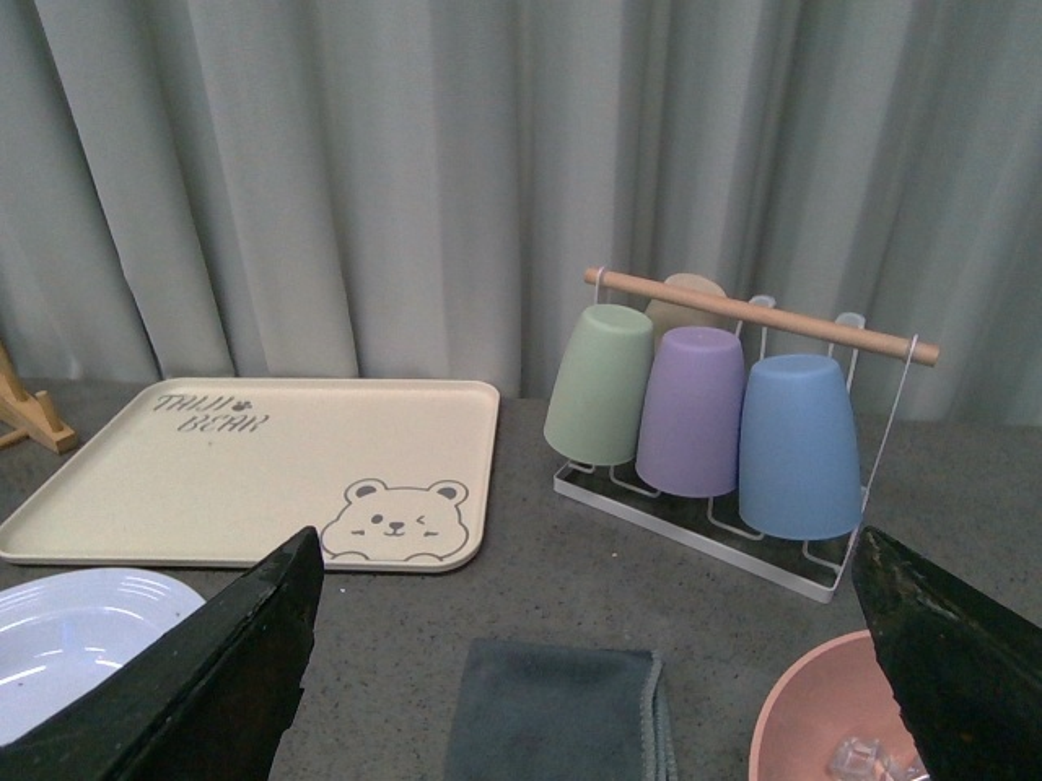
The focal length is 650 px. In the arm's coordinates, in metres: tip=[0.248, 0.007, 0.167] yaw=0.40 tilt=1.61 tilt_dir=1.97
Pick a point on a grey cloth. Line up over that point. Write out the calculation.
Grey cloth: at (544, 711)
Going straight down, the gripper lands: below the picture
Gap right in the picture ≈ -0.002 m
Gap up in the picture ≈ 0.163 m
Picture right, in the arm's axes = (cos(yaw), sin(yaw)) = (cos(0.40), sin(0.40)) = (0.921, 0.389)
Picture up, in the arm's axes = (-sin(yaw), cos(yaw)) = (-0.389, 0.921)
Move = gap right · picture right + gap up · picture up = -0.002 · (0.921, 0.389) + 0.163 · (-0.389, 0.921) = (-0.065, 0.149) m
New position = tip + move = (0.248, 0.007) + (-0.065, 0.149) = (0.183, 0.156) m
Length of the move = √((-0.065)² + 0.149²) = 0.163 m
Lined up before the move (within 0.02 m)? 0.163 ≥ 0.02, so no
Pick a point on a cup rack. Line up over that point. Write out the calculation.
Cup rack: at (704, 524)
Going straight down, the gripper lands: below the picture
Gap right in the picture ≈ 0.126 m
Gap up in the picture ≈ 0.318 m
Picture right, in the arm's axes = (cos(yaw), sin(yaw)) = (cos(0.40), sin(0.40)) = (0.921, 0.389)
Picture up, in the arm's axes = (-sin(yaw), cos(yaw)) = (-0.389, 0.921)
Move = gap right · picture right + gap up · picture up = 0.126 · (0.921, 0.389) + 0.318 · (-0.389, 0.921) = (-0.008, 0.342) m
New position = tip + move = (0.248, 0.007) + (-0.008, 0.342) = (0.240, 0.349) m
Length of the move = √((-0.008)² + 0.342²) = 0.342 m
Lined up before the move (within 0.02 m)? 0.342 ≥ 0.02, so no
